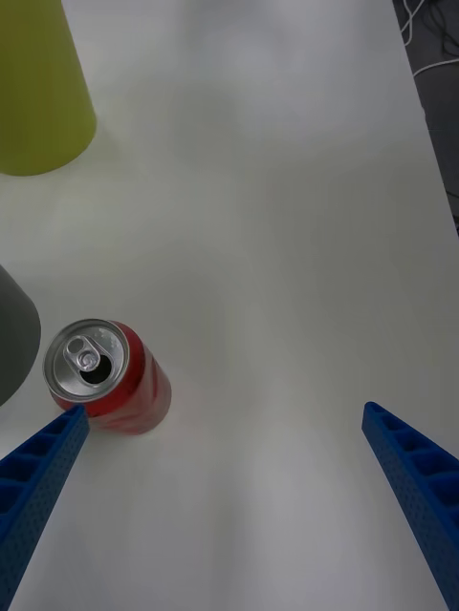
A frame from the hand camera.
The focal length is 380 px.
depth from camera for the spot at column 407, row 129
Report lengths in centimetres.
47.8 centimetres

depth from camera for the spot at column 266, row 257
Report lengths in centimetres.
40.1 centimetres

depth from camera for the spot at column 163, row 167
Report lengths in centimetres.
46.4 centimetres

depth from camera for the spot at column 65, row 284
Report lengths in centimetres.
39.8 centimetres

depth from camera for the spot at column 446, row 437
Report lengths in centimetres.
31.9 centimetres

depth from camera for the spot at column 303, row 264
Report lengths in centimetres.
39.6 centimetres

